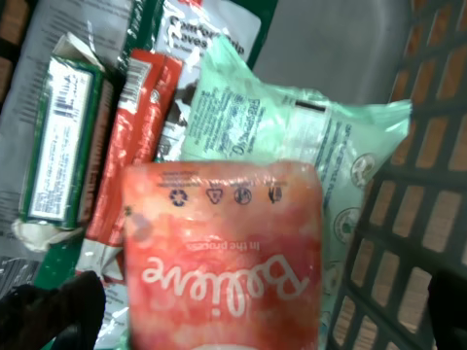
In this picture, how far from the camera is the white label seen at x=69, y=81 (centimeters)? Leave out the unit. 17.0
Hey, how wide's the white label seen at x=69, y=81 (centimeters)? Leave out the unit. 1.9
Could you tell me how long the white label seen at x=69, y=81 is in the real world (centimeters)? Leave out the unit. 8.3
